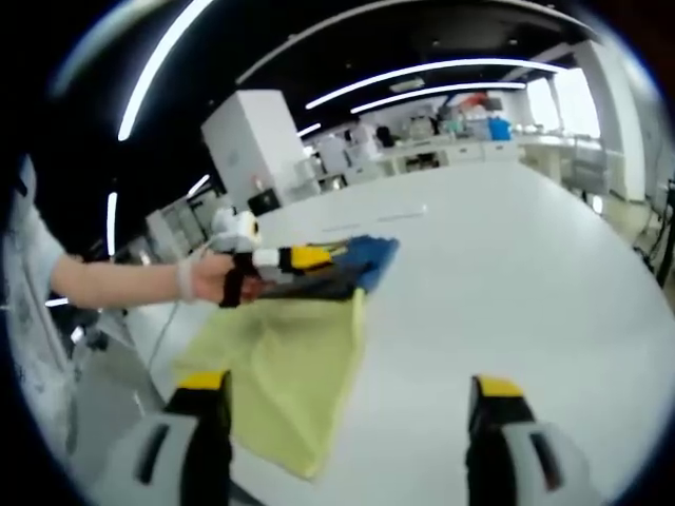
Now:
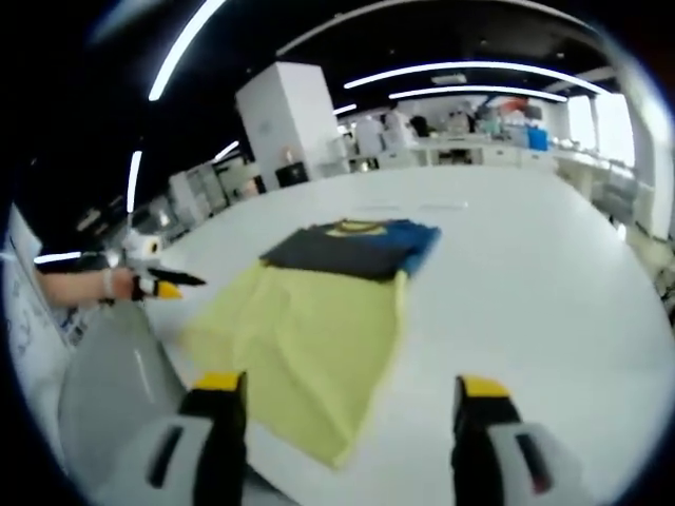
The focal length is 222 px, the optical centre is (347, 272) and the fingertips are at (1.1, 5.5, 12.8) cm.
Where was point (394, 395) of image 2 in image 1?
[357, 406]
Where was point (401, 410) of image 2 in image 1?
[364, 419]
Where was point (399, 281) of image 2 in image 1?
[356, 298]
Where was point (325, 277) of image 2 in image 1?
[291, 303]
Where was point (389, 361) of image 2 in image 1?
[350, 374]
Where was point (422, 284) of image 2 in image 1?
[380, 296]
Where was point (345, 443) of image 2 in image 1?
[313, 455]
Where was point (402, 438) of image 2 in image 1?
[367, 445]
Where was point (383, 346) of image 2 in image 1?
[343, 361]
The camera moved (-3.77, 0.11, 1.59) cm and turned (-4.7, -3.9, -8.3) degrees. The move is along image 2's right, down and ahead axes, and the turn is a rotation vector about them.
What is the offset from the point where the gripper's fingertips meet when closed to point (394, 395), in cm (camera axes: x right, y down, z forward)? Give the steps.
Same point in image 1: (357, 406)
Lens distortion: too large to triangulate
Estimated depth ≈ 16.8 cm
Right of the camera ≈ 4.1 cm
Down from the camera ≈ 10.7 cm
From the fingertips = (right, down, depth) - fingertips = (4.1, 10.7, 16.8) - (1.1, 5.5, 12.8) = (3.0, 5.2, 4.0) cm
Between the fingers? no
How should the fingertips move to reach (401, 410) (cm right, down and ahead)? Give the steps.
Same point in image 1: (364, 419)
Lens distortion: too large to triangulate
Estimated depth ≈ 15.5 cm
Right of the camera ≈ 4.5 cm
Down from the camera ≈ 11.5 cm
From the fingertips = (right, down, depth) - fingertips = (4.5, 11.5, 15.5) - (1.1, 5.5, 12.8) = (3.4, 6.0, 2.7) cm
Between the fingers? no
